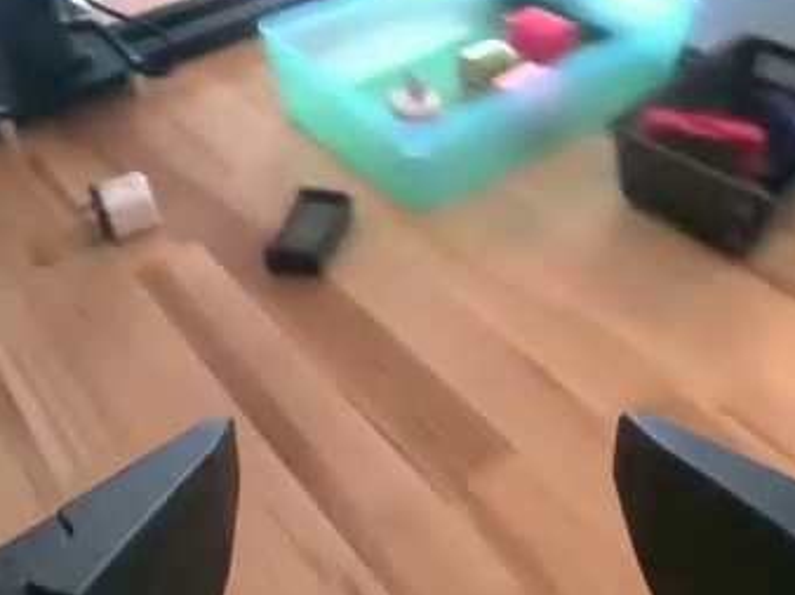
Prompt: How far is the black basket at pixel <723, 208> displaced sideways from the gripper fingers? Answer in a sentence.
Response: The lateral shift required before the jaws line up with the black basket is 18.0 centimeters to the right.

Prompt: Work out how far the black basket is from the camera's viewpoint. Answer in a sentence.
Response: The distance from the camera to the black basket is 40.9 centimeters.

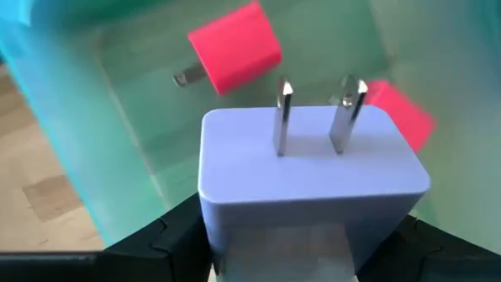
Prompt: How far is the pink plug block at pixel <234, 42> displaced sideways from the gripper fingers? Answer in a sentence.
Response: The lateral shift required before the jaws line up with the pink plug block at pixel <234, 42> is 1.9 centimeters to the left.

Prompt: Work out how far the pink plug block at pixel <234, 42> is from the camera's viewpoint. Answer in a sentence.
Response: The distance from the camera to the pink plug block at pixel <234, 42> is 14.0 centimeters.

